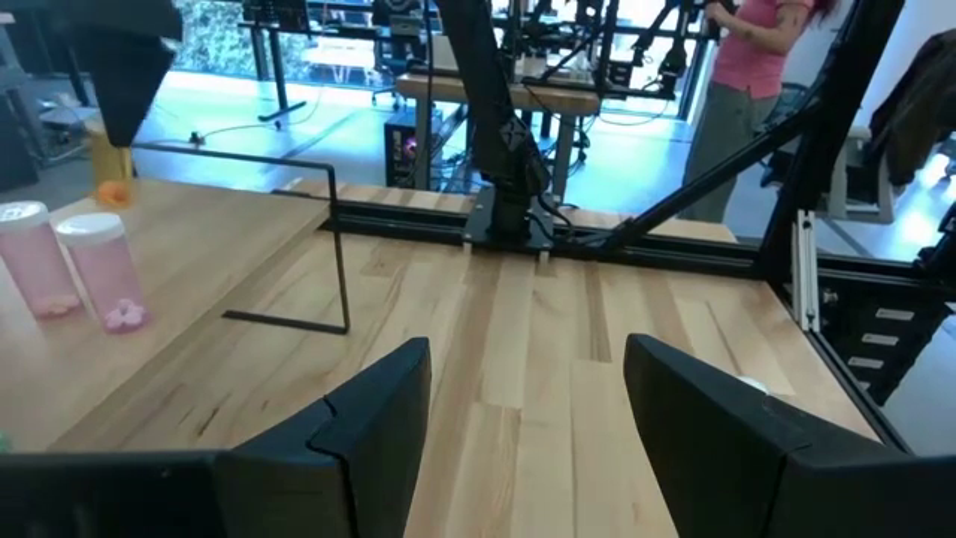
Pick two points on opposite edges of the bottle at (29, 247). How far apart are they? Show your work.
Actual span ≈ 6.5 cm
Endpoints: (13, 203), (55, 317)
Apparent span = √((55 − 13)² + (317 − 203)²) = 121 px
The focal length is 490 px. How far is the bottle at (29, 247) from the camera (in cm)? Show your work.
Depth = focal length × actual span ÷ apparent span = 490 × 6.5 ÷ 121 = 26.3 cm
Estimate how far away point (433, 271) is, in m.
0.63
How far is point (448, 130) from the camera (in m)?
2.72
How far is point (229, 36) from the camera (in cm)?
414.0
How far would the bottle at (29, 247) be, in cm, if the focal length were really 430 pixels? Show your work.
Depth = focal length × actual span ÷ apparent span = 430 × 6.5 ÷ 121 = 23.1 cm
